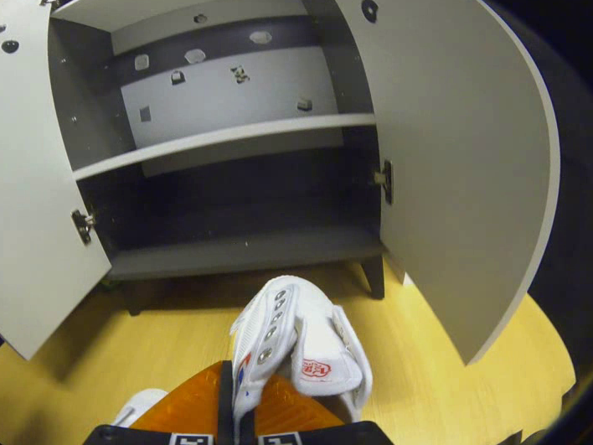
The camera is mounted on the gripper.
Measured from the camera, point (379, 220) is 16.2 inches away.
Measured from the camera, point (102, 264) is 13.8 inches away.
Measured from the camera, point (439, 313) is 9.0 inches away.
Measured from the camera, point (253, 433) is 2.6 inches away.
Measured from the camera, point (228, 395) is 3.6 inches away.
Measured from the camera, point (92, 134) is 15.0 inches away.
